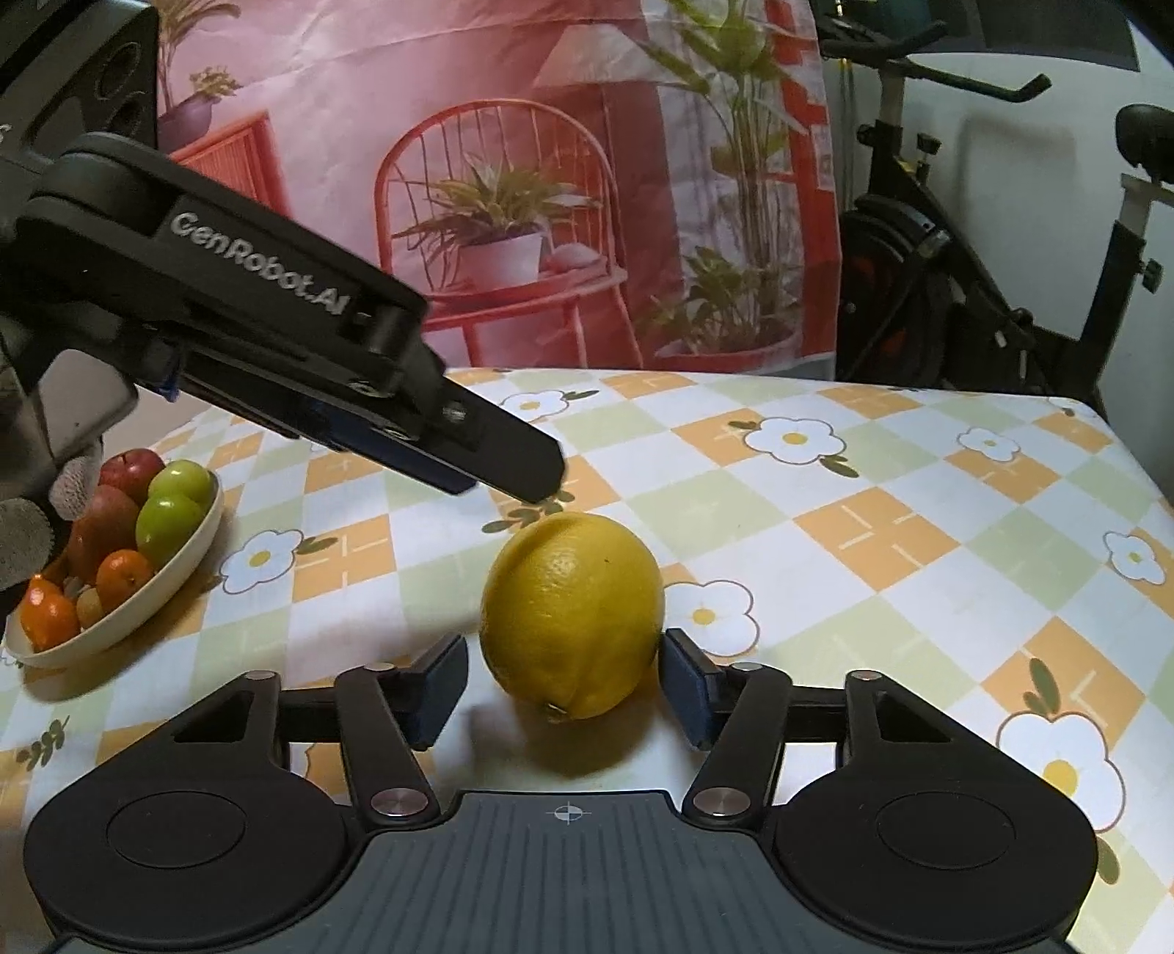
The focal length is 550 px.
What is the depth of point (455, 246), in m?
0.816
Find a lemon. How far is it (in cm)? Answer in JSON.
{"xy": [573, 613], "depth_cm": 12.7}
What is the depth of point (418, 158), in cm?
71.9
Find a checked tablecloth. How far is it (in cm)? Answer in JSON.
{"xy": [881, 529], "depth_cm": 20.7}
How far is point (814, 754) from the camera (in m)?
0.126
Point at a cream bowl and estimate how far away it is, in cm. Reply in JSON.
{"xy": [184, 558], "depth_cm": 24.1}
